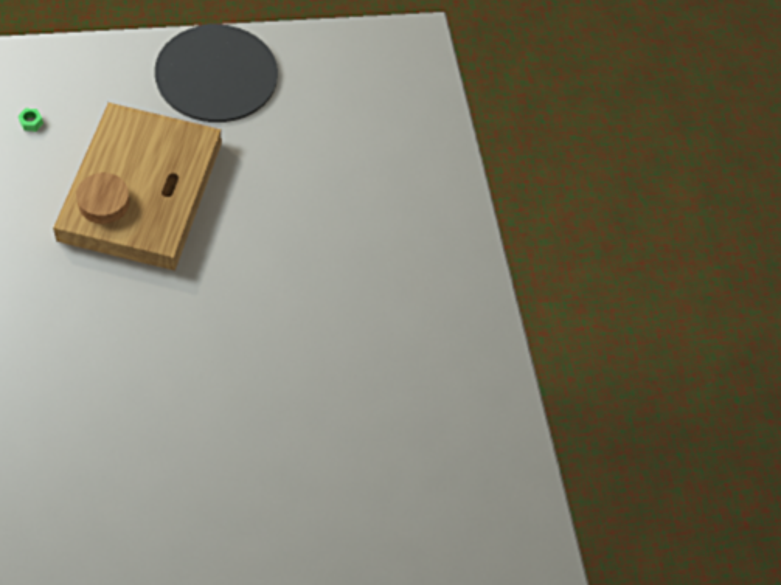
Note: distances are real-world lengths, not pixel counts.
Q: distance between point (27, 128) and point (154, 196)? Approx. 12.4 centimeters.
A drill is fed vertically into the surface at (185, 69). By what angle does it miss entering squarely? Approx. 0 deg.
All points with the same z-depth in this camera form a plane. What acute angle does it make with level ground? Approx. 30 deg.
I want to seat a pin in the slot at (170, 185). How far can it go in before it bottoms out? Approx. 1.6 centimeters.
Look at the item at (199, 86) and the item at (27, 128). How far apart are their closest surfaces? Approx. 9.3 centimeters.
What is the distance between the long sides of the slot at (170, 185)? Approx. 0.9 centimeters.
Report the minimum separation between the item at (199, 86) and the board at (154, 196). Approx. 1.6 centimeters.
